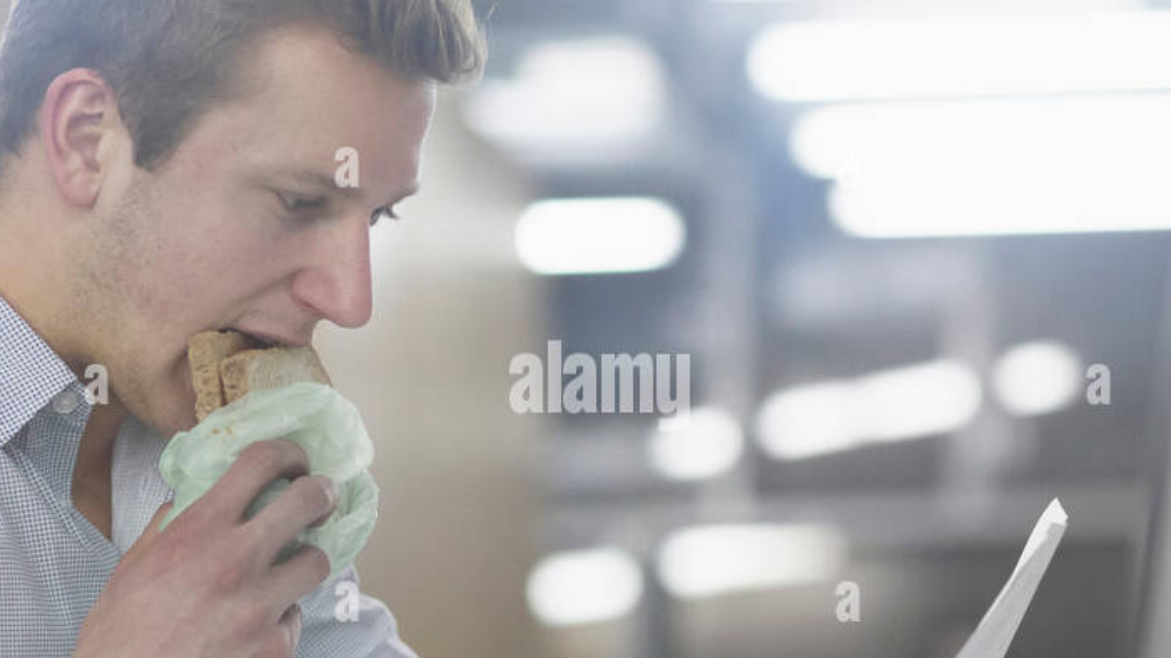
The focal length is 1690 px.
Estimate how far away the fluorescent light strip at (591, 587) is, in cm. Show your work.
Edge pixels: (525, 594), (643, 581)
Actual size ≈ 19.3 cm
Size in the image = sqrt((643 - 525)^2 + (594 - 581)^2) = 119 px
Depth = focal length * actual size / size in the image = 1690 * 19.3 / 119 = 274.1 cm
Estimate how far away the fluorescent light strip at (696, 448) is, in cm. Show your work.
Edge pixels: (649, 443), (743, 443)
Actual size ≈ 15.8 cm
Size in the image = 743 - 649 = 94 px
Depth = focal length * actual size / size in the image = 1690 * 15.8 / 94 = 284.1 cm
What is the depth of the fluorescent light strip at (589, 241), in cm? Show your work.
Edge pixels: (513, 238), (686, 232)
Actual size ≈ 28.5 cm
Size in the image = sqrt((686 - 513)^2 + (238 - 232)^2) = 173 px
Depth = focal length * actual size / size in the image = 1690 * 28.5 / 173 = 278.4 cm
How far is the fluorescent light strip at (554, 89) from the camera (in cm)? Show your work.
Edge pixels: (466, 106), (668, 96)
Actual size ≈ 33.5 cm
Size in the image = sqrt((668 - 466)^2 + (106 - 96)^2) = 202 px
Depth = focal length * actual size / size in the image = 1690 * 33.5 / 202 = 280.3 cm
